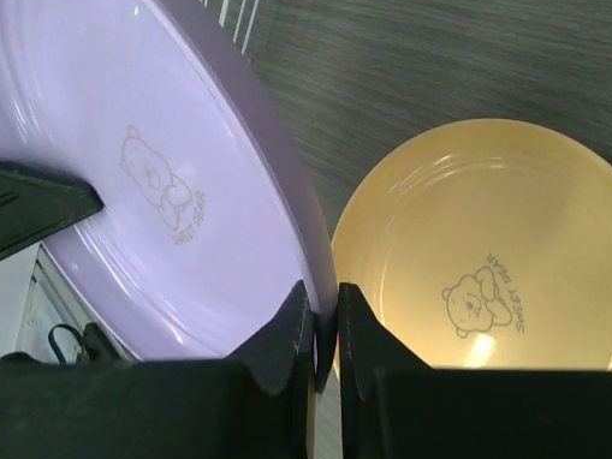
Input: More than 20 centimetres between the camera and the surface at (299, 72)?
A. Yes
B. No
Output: A
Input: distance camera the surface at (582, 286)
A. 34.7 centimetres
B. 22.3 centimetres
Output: B
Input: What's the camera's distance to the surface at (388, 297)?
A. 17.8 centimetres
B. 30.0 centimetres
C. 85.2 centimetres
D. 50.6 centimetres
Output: B
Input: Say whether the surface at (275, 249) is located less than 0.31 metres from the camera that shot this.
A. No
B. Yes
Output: B
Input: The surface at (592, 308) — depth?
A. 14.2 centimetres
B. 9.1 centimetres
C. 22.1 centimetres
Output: C
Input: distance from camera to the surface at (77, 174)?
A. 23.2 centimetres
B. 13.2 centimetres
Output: A
